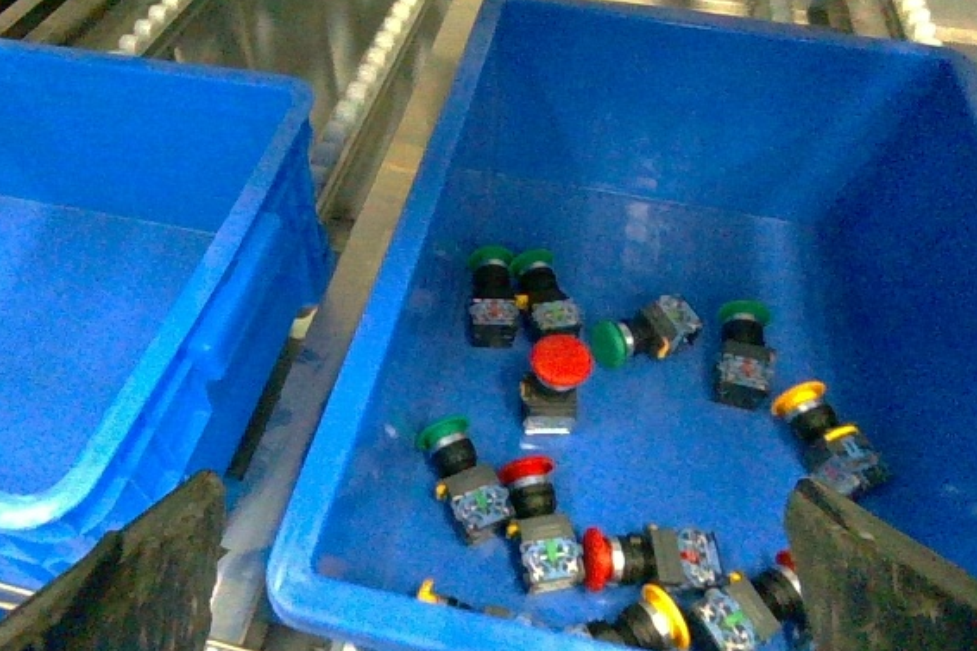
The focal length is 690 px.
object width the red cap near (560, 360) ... 4.0 cm.
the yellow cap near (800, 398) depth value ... 48.4 cm.
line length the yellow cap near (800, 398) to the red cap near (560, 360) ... 18.2 cm.
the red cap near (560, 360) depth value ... 45.0 cm.
